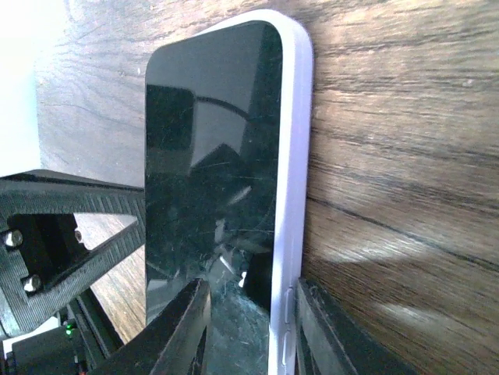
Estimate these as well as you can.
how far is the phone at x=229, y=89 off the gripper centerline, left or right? left by 0.3 inches
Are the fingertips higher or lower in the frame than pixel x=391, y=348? higher
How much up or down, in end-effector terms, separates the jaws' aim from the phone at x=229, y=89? up by 2.3 inches
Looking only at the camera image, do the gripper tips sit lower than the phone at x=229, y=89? yes
